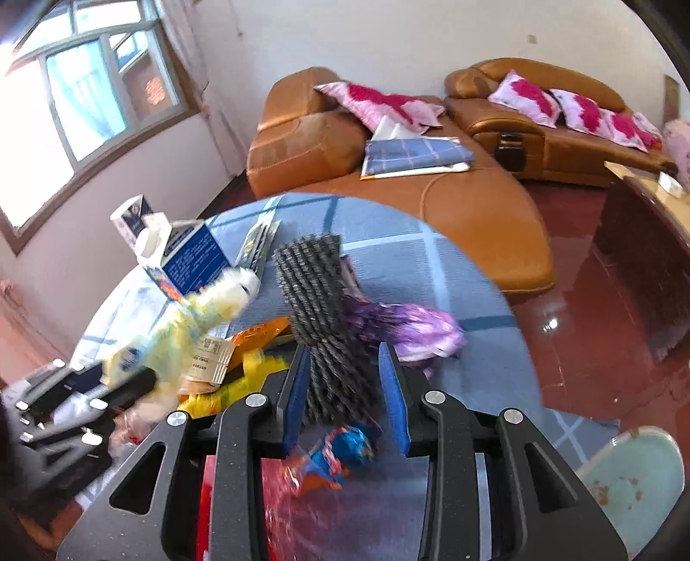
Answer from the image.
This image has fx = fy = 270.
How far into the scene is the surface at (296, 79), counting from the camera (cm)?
Roughly 106.1 cm.
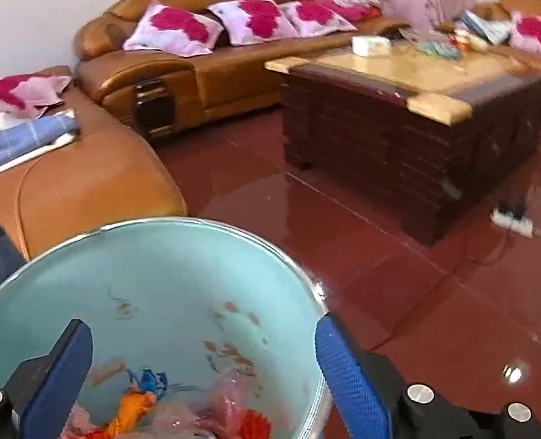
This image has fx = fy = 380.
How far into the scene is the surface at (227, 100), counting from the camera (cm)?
Roughly 191.3 cm.
